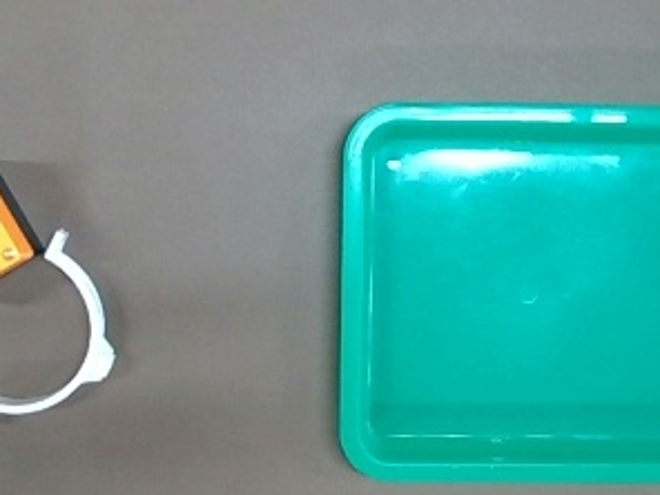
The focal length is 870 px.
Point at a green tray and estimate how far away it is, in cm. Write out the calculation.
Location: (580, 284)
Opposite edges: (579, 479), (583, 107)
Size in the image = √((583 − 579)² + (479 − 107)²) = 372 px
Physical size ≈ 26.1 cm
Distance = focal length × physical size / size in the image = 870 × 26.1 / 372 = 61.0 cm
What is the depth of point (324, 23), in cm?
60.4
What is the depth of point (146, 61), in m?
0.606
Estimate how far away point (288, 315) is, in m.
0.623
